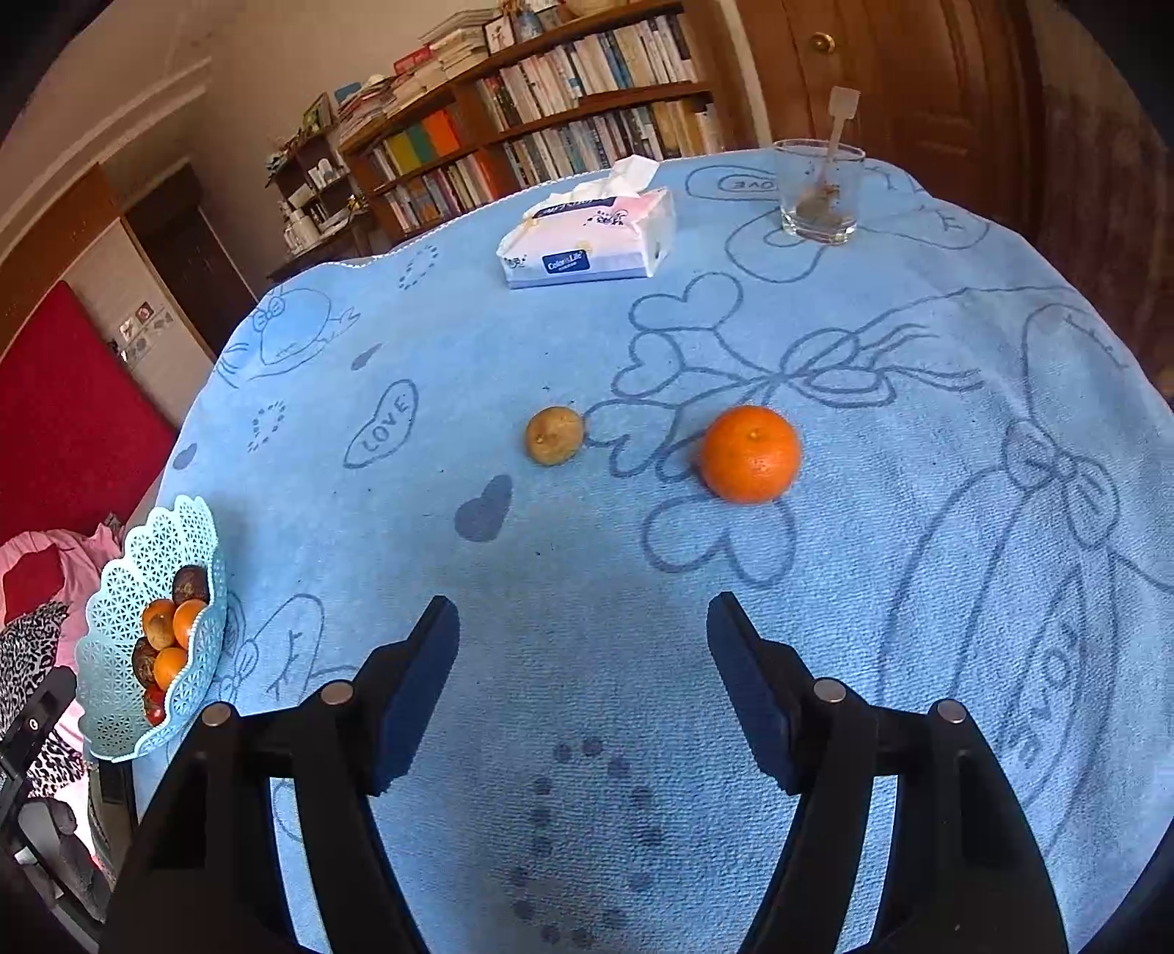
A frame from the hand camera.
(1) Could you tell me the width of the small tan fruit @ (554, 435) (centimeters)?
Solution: 2.8 cm
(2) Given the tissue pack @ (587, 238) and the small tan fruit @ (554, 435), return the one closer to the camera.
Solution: the small tan fruit
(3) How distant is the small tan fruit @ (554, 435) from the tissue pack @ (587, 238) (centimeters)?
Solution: 17.5 cm
